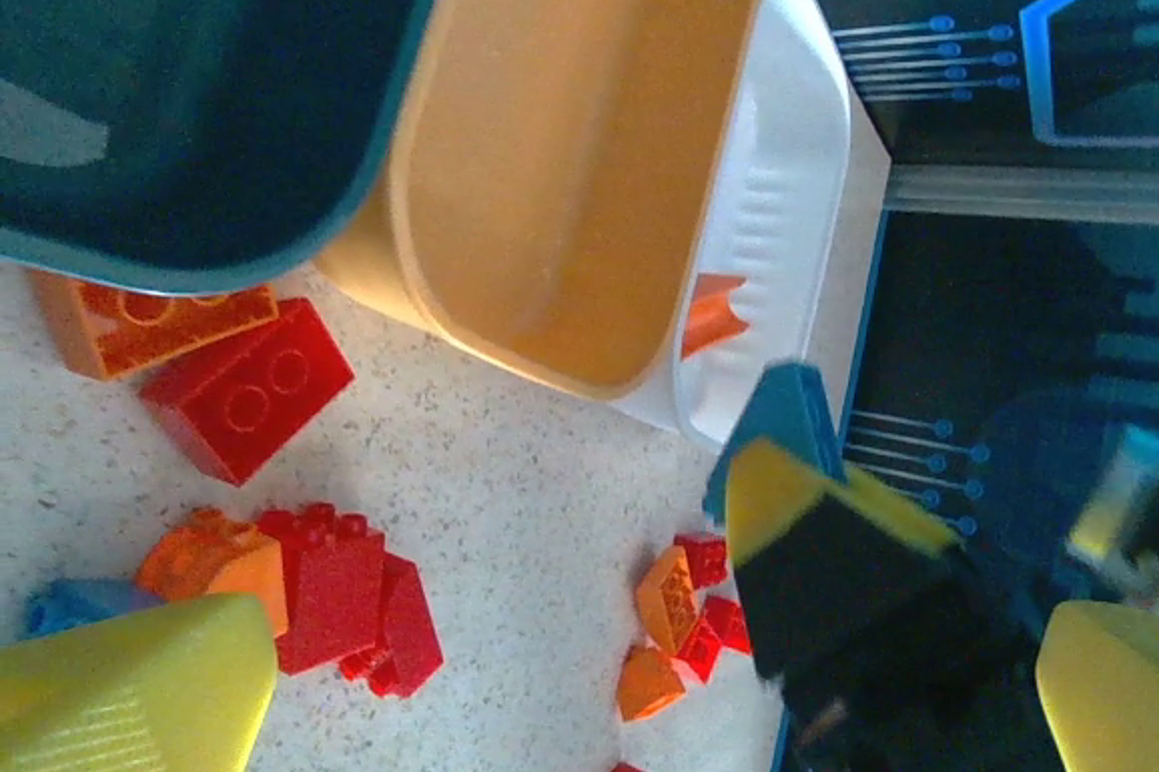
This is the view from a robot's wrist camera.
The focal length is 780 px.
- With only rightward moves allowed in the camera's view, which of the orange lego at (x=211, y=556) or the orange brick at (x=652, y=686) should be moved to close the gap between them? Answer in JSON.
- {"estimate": "the orange lego"}
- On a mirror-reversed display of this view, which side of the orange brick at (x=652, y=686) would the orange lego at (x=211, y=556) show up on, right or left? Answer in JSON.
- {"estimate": "right"}
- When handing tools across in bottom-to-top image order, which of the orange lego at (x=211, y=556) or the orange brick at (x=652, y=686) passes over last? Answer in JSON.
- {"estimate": "the orange lego"}
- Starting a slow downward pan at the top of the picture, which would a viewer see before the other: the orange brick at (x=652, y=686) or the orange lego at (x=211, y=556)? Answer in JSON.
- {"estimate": "the orange lego"}
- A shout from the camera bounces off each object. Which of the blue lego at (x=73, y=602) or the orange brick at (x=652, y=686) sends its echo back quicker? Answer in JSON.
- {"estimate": "the blue lego"}
